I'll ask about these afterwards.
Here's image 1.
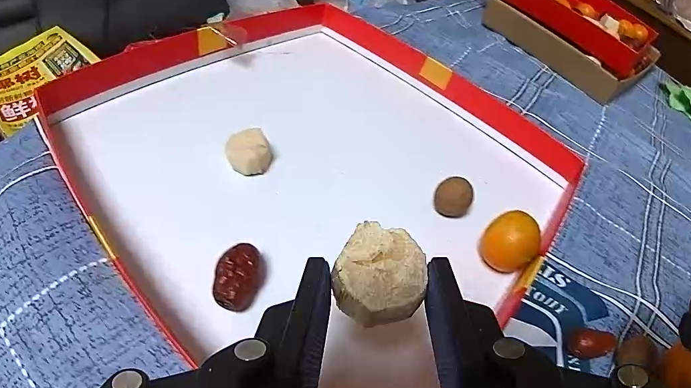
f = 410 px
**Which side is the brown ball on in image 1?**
right

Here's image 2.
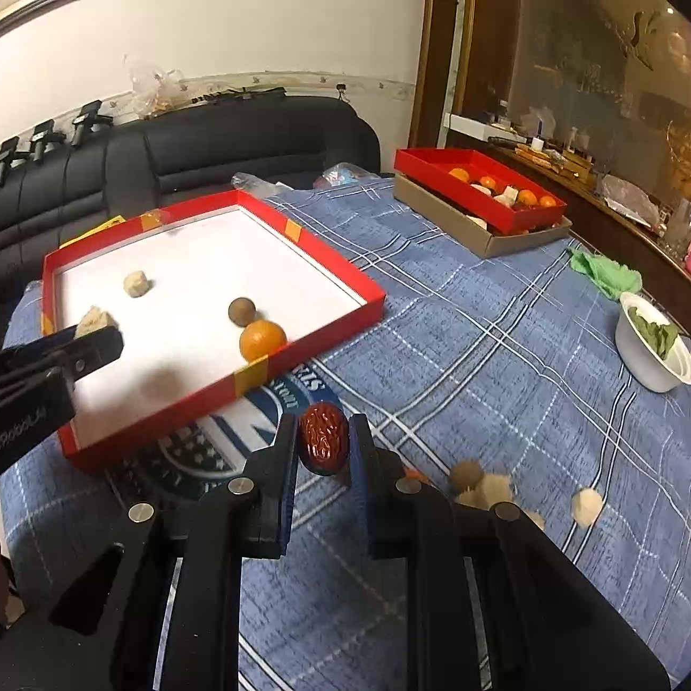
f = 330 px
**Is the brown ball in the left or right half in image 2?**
left

